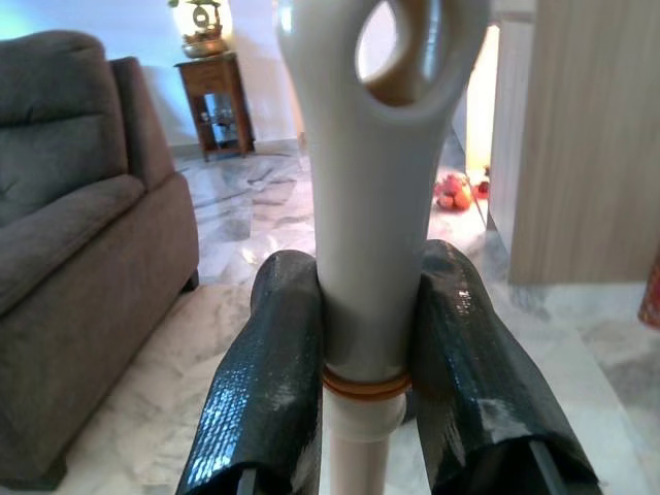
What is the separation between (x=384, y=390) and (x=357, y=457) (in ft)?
0.118

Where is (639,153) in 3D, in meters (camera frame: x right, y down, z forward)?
(0.805, -0.245, 1.099)

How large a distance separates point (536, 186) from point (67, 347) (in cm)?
127.4

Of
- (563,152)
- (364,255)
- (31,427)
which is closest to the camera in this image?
(364,255)

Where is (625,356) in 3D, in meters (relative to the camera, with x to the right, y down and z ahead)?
(0.756, 0.284, 1.083)

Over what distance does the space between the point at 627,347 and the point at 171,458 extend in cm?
120.3

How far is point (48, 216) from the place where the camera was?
3.257 feet

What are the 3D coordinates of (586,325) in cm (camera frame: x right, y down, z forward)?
(72.2, 22.5, 119.6)

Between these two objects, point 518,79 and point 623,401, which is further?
point 518,79

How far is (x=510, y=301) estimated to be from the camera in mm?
1332

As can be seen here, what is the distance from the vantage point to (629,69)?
99.8 cm

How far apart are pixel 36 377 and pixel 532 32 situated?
1.378 meters

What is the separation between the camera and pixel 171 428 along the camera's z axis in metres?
1.100

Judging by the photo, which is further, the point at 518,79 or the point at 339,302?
the point at 518,79

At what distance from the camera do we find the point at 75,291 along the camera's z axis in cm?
96.4

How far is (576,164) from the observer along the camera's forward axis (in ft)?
3.759

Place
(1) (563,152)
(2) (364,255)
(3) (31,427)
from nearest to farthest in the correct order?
(2) (364,255)
(3) (31,427)
(1) (563,152)

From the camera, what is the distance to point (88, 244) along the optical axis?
101.0cm

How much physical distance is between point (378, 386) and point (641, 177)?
4.429 ft

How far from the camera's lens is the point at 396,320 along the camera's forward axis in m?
0.082

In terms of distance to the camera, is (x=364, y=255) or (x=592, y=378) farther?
(x=592, y=378)

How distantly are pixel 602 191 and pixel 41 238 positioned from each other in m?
1.424

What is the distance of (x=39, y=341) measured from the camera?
891mm
